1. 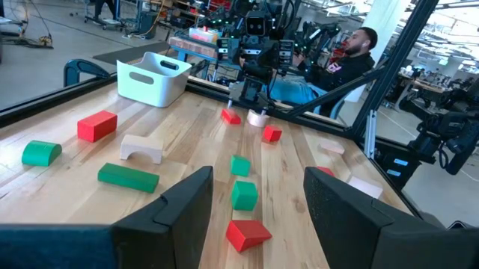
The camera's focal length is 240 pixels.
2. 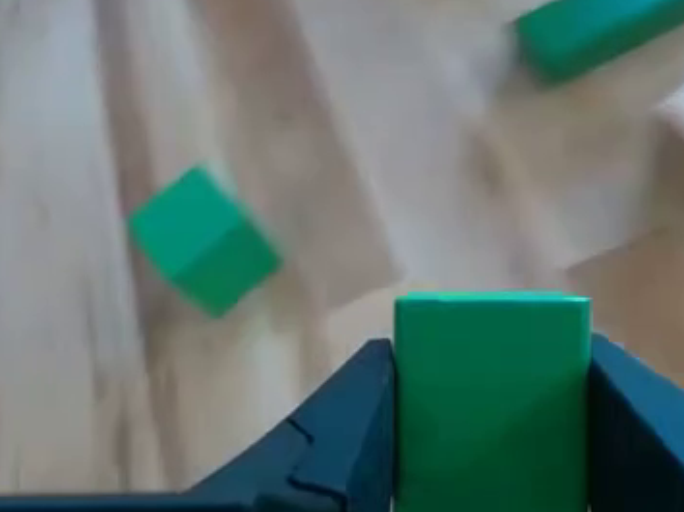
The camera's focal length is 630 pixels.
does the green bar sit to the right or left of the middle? right
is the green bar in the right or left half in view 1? left
